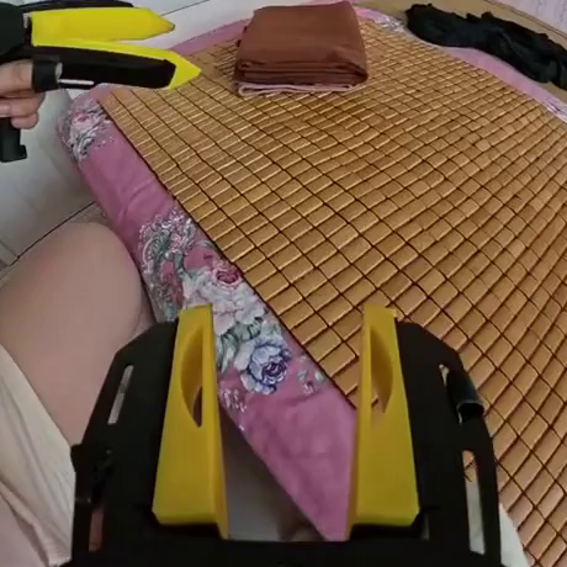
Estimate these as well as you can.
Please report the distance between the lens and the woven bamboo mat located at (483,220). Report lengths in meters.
~0.439 m
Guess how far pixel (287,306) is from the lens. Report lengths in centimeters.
~38.6 cm
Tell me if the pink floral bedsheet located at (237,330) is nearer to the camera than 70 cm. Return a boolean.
true
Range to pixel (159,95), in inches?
~26.3 in
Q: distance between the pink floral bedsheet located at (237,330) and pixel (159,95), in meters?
~0.590 m
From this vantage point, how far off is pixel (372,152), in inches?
~20.3 in
